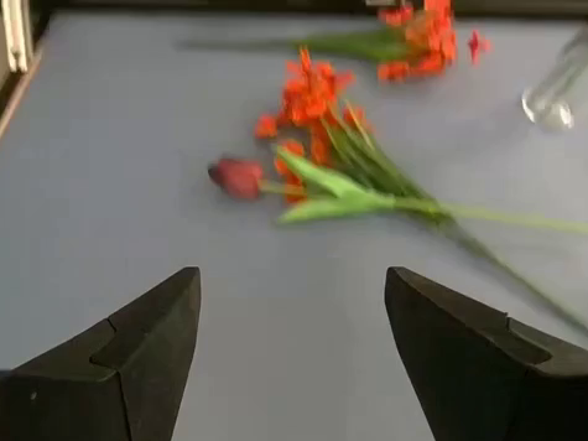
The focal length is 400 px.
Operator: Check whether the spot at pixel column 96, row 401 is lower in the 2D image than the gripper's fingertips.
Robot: yes
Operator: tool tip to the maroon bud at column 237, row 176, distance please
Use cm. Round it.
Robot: 24 centimetres
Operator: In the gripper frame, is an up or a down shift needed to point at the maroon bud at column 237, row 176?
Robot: down
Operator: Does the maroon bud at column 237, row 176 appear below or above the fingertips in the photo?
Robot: above
